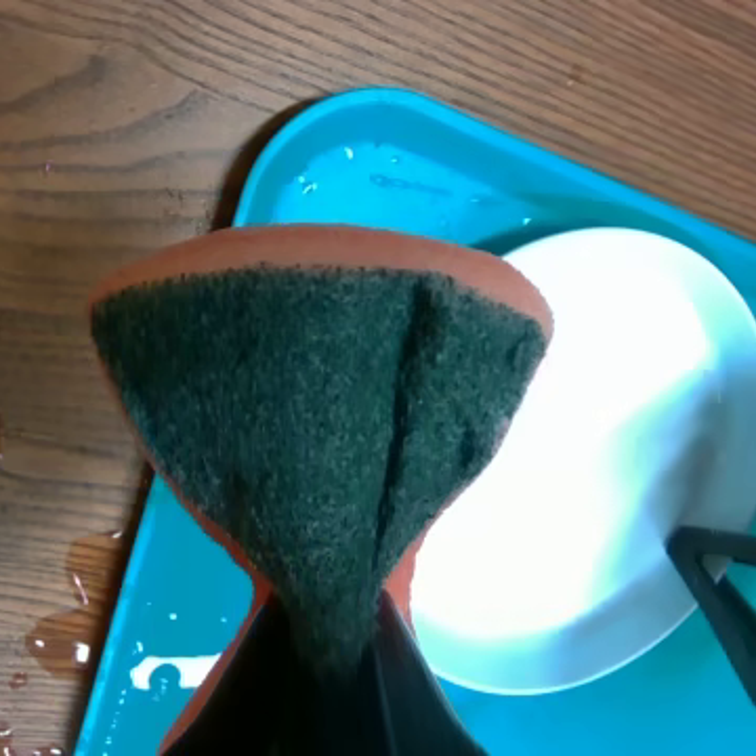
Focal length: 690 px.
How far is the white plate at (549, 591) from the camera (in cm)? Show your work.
Physical size ≈ 19.4 cm
Edge pixels: (539, 692), (674, 242)
Size in pixels = √((674 − 539)² + (692 − 242)²) = 470 px
Distance from the camera = focal length × physical size / size in pixels = 690 × 19.4 / 470 = 28.5 cm
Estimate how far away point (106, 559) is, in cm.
23.7
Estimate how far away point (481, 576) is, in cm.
27.9
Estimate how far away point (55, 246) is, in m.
0.21
